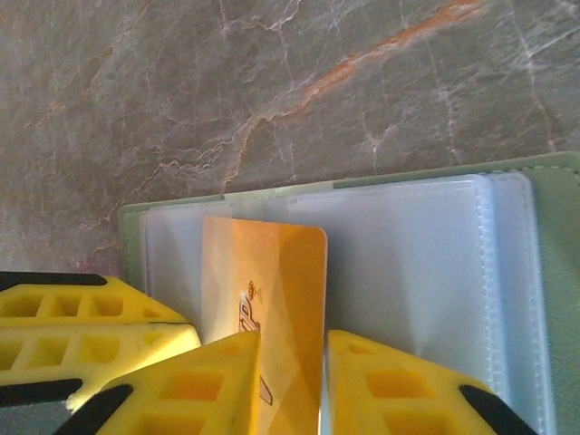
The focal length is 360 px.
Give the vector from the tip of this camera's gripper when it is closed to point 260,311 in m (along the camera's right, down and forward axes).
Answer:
(-0.010, -0.007, 0.009)

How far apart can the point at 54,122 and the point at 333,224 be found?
20.7 cm

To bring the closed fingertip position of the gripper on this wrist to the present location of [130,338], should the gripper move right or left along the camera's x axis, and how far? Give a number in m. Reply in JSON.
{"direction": "left", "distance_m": 0.050}

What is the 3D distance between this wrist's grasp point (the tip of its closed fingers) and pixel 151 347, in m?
0.045

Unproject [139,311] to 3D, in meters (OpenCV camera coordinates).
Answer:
(-0.051, 0.032, 0.117)

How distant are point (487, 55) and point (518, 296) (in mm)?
56

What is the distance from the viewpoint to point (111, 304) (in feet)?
0.398

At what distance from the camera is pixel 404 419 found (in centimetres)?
5.8

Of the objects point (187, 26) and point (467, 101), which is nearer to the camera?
point (467, 101)

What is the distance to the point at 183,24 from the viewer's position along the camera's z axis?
15.0cm

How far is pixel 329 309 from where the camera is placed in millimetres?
103

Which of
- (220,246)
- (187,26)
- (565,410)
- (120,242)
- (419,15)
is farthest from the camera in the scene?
(120,242)

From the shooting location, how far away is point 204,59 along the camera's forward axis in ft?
0.462

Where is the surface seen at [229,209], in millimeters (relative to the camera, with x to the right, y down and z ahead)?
(-23, -2, 130)

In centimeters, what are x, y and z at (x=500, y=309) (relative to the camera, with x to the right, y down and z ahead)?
(4.5, 2.1, 7.7)

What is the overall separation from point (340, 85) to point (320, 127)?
13 millimetres

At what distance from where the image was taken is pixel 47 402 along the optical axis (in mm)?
84

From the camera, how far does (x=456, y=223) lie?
8.3cm

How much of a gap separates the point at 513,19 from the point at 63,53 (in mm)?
240

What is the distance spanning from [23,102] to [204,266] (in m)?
0.221

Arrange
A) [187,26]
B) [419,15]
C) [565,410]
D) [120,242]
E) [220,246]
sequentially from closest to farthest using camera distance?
1. [565,410]
2. [419,15]
3. [220,246]
4. [187,26]
5. [120,242]

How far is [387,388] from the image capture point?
0.236 ft

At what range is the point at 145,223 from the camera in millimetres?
160

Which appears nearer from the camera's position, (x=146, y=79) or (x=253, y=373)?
(x=253, y=373)

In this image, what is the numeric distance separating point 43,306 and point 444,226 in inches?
4.71

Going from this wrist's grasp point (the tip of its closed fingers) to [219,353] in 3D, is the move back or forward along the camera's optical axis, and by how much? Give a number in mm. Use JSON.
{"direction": "back", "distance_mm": 17}

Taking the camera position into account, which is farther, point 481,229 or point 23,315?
point 23,315
